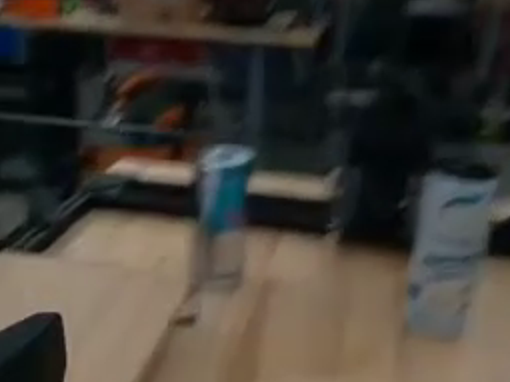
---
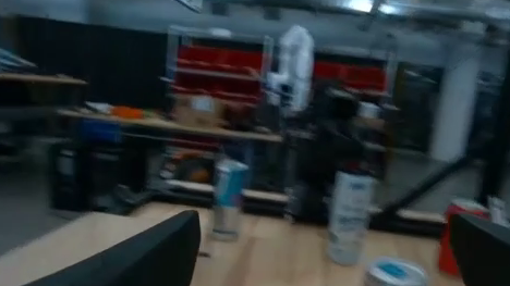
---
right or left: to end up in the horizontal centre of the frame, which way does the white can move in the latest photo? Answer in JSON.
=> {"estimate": "left"}
